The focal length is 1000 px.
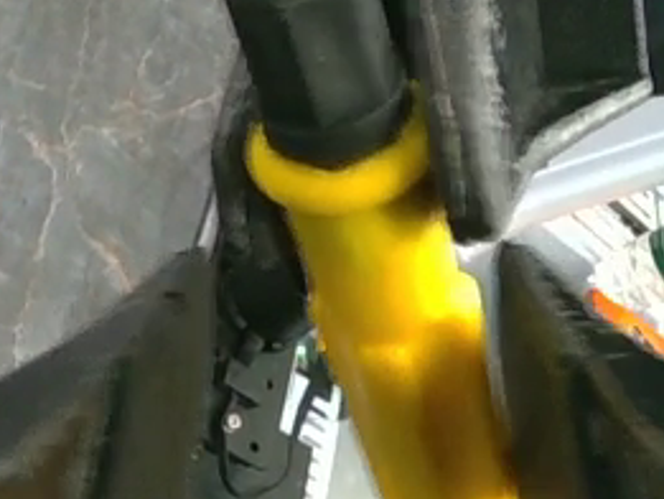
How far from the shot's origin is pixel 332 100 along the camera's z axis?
9.4 centimetres

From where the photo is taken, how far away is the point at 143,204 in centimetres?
59.3

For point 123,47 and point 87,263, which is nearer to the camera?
point 87,263

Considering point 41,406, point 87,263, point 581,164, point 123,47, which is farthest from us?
point 123,47

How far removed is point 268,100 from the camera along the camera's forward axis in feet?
0.315

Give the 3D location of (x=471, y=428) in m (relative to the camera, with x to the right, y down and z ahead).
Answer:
(0.017, 0.021, 0.123)

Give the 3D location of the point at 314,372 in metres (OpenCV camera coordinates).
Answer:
(-0.011, 0.076, 0.640)

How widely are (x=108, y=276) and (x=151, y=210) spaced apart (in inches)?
2.25

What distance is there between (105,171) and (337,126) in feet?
1.659

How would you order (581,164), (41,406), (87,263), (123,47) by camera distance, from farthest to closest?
(123,47)
(87,263)
(581,164)
(41,406)

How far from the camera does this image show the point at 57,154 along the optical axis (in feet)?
1.846

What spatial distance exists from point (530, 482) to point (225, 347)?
47.0 centimetres

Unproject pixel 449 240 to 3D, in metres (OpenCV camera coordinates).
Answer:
(0.013, -0.001, 0.113)

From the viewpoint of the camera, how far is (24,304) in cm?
51.4

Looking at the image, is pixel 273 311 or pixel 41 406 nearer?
pixel 41 406

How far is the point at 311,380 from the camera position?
0.635m

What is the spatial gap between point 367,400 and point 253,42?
0.046 metres

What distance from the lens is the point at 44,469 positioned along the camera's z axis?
76mm

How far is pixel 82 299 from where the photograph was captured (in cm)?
53.9

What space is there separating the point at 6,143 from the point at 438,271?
18.65 inches

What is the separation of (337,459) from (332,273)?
0.529 m

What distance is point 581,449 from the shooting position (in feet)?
0.297

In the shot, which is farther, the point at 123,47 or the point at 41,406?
the point at 123,47
